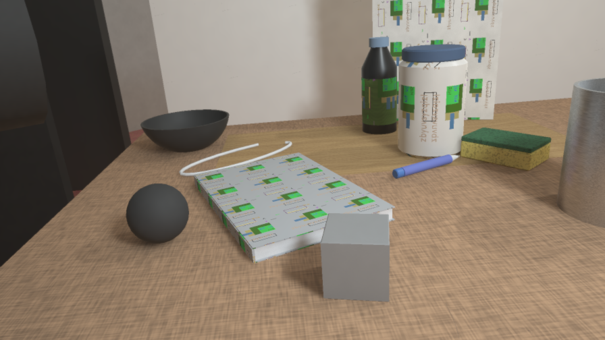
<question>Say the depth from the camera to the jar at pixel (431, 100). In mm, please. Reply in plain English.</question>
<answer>About 528 millimetres.</answer>
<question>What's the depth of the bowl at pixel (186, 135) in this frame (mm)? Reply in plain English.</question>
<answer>About 621 millimetres from the camera.</answer>
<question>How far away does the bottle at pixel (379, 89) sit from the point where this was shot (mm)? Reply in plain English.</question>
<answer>662 millimetres, roughly.</answer>
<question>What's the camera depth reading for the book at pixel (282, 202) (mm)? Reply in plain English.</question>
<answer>About 427 millimetres from the camera.</answer>
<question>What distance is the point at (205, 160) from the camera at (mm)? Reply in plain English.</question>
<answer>Around 611 millimetres.</answer>
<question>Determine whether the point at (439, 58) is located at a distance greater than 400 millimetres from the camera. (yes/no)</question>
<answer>yes</answer>
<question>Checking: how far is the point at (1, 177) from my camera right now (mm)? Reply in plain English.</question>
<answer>Close to 1349 millimetres.</answer>
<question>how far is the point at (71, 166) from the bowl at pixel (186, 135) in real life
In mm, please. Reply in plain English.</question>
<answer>Close to 1897 millimetres.</answer>
